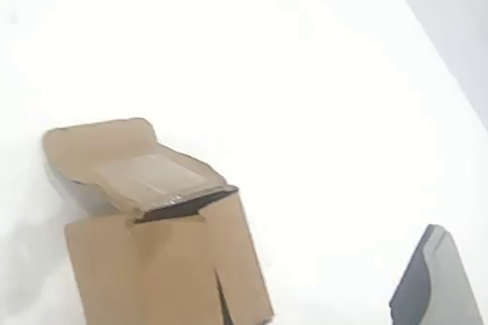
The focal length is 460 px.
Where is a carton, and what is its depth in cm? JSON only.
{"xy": [165, 286], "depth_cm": 22.1}
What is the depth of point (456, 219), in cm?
54.9
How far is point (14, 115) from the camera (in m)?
0.27
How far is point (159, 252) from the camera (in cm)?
22.1
